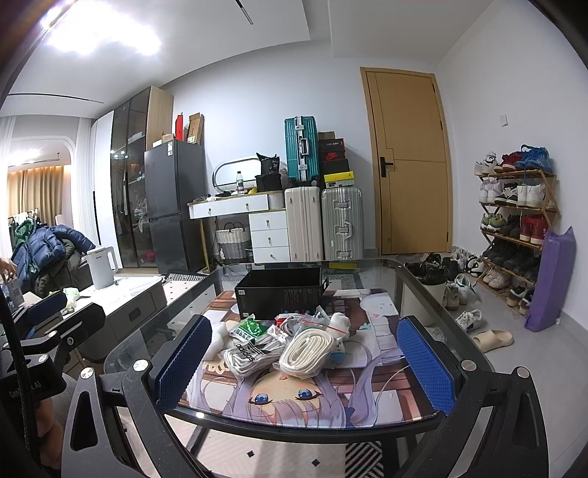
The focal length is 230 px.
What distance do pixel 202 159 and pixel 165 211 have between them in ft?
2.511

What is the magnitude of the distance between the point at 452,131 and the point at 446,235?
47.22 inches

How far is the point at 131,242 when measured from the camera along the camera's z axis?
2234mm

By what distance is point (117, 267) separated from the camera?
1.011 meters

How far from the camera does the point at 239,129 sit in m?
2.182

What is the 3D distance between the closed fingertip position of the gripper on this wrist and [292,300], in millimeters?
297

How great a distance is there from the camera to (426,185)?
211.0cm

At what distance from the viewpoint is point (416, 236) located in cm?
227.6

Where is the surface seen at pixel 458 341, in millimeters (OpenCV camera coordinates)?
(266, 150, 303)

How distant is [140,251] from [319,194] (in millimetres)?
2226

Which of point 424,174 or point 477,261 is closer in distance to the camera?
point 477,261

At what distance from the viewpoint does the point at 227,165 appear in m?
2.229

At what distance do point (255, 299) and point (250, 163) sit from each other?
210.7 centimetres

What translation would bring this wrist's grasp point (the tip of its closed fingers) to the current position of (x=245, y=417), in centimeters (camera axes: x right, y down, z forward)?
(-7.1, 15.6, 8.0)

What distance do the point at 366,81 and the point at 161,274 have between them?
3.144 meters

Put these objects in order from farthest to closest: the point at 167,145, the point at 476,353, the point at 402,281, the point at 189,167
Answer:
the point at 189,167, the point at 167,145, the point at 402,281, the point at 476,353

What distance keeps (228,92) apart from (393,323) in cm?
287.6

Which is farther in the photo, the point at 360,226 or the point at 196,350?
the point at 360,226

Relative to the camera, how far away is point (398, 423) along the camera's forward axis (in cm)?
18.2

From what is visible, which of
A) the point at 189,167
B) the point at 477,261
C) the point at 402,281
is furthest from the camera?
the point at 189,167

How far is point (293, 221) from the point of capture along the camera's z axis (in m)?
1.901

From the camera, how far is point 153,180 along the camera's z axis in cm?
191.0

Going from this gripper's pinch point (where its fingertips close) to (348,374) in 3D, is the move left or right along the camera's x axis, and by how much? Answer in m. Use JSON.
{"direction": "right", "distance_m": 0.060}

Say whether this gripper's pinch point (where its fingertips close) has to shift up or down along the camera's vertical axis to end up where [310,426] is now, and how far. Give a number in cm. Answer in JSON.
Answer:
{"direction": "down", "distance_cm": 15.5}

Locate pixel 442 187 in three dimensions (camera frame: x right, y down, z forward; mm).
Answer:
(1528, -746, 2085)

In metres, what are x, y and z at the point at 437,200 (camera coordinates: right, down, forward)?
(1.462, -0.597, 2.137)

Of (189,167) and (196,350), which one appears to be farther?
(189,167)
